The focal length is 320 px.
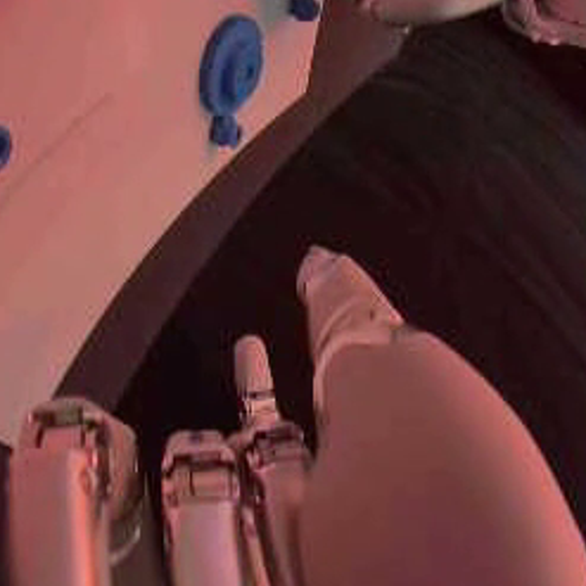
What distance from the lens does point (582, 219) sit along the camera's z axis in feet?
3.426

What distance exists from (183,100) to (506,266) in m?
0.929

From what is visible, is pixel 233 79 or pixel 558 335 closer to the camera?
pixel 233 79

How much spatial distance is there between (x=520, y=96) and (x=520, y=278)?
1.112m

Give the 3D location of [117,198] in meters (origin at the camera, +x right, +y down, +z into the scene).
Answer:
(-0.115, -0.055, 0.201)

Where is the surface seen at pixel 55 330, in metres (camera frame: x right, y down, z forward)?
(-0.157, 0.010, 0.185)

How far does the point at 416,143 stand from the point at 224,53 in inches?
36.09

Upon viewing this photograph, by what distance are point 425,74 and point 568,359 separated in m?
1.046

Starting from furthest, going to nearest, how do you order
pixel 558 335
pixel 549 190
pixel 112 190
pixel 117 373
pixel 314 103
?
1. pixel 549 190
2. pixel 558 335
3. pixel 314 103
4. pixel 117 373
5. pixel 112 190

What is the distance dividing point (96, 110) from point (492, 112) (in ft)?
5.011

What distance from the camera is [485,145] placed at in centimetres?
106.9

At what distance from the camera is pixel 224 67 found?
8.55 inches

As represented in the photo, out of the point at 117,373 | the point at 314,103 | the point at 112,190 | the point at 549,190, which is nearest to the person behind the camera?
the point at 112,190

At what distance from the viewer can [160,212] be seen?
0.250m

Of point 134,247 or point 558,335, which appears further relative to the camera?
point 558,335

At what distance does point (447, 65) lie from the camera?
1313mm

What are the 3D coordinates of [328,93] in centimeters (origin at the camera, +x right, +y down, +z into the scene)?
(4.6, -24.4, 47.0)

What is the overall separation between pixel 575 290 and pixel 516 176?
406 millimetres

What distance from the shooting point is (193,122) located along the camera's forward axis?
23.8 cm

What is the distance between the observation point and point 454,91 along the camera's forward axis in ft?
3.964

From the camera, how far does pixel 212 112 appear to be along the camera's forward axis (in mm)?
251

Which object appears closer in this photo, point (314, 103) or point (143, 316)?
point (143, 316)

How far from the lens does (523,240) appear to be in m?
0.893
